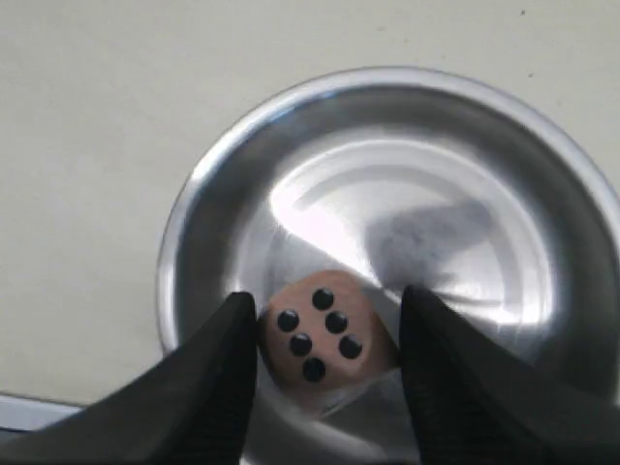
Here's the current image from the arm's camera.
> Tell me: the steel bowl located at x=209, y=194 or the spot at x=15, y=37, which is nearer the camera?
steel bowl located at x=209, y=194
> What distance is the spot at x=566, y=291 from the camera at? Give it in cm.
20
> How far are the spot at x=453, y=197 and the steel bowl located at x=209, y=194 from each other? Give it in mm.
107
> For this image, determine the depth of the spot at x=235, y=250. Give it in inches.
9
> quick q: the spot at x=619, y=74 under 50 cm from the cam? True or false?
true
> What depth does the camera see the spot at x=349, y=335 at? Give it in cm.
11
